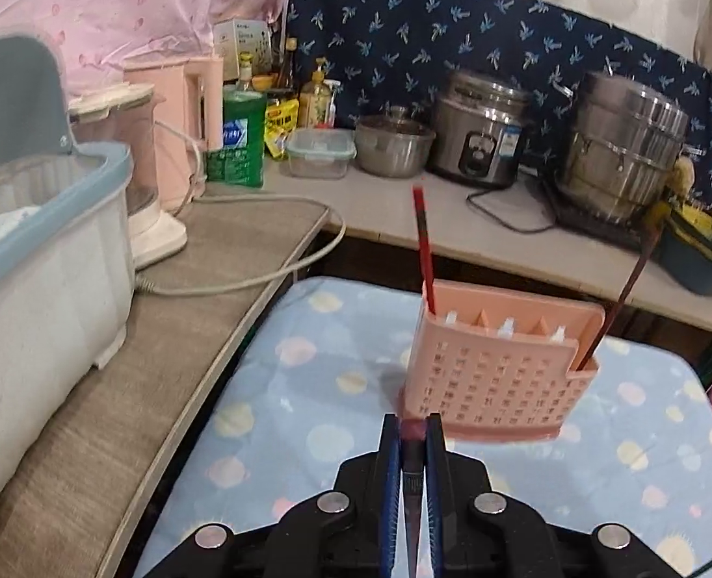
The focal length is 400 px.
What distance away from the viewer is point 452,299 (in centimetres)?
36.4

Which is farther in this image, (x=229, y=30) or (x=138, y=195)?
(x=229, y=30)

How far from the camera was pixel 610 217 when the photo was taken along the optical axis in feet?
2.466

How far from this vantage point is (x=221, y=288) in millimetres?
448

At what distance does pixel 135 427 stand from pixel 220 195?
464mm

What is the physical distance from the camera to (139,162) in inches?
19.15

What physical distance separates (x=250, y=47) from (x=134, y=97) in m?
0.675

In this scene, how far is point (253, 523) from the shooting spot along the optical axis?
0.968 feet

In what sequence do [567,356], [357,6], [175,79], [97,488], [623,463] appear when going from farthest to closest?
[357,6]
[175,79]
[623,463]
[567,356]
[97,488]

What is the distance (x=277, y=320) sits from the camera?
0.515 meters

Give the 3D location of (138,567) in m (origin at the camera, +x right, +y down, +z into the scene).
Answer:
(-0.201, 0.231, 0.246)

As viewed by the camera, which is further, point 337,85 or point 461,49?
point 337,85

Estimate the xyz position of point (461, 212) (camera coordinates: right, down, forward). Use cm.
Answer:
(20.9, -15.7, 77.4)

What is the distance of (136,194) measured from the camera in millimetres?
498

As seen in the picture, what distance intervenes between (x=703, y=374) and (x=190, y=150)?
1.286 meters

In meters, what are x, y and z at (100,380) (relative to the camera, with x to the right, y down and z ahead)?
(-0.252, 0.081, 0.324)

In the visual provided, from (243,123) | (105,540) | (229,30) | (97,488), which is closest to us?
(105,540)

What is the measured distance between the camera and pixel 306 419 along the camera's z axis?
0.392m

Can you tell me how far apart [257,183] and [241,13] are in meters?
0.562

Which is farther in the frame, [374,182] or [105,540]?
[374,182]

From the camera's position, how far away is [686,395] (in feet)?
1.451

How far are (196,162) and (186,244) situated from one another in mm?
171

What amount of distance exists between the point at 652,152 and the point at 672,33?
0.673 metres
